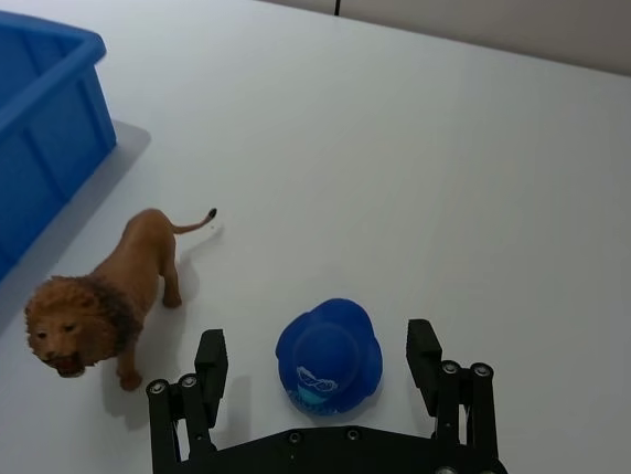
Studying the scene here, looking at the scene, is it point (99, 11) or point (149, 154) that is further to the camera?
point (99, 11)

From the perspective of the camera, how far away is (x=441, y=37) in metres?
0.425

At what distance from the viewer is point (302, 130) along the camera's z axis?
12.36 inches

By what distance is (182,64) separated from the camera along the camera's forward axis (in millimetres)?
356

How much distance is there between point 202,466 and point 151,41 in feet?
1.219

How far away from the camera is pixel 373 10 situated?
42.4 cm

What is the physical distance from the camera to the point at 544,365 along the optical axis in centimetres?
21.6

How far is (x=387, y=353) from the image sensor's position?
21.3 centimetres

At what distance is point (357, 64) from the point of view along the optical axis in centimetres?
37.5

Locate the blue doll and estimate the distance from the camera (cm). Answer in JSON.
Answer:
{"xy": [328, 354], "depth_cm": 16.5}

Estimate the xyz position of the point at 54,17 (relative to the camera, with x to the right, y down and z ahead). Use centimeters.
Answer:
(-24.1, -20.3, 38.8)

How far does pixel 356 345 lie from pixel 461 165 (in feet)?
0.596

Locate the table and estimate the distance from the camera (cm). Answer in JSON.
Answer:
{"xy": [449, 128], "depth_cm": 32.9}

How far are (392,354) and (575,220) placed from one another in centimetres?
16.1

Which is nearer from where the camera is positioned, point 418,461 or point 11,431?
point 418,461

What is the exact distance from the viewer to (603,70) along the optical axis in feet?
1.332

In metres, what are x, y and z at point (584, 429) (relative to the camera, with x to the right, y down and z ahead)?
(0.120, 0.086, 0.198)

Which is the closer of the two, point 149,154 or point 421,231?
point 421,231
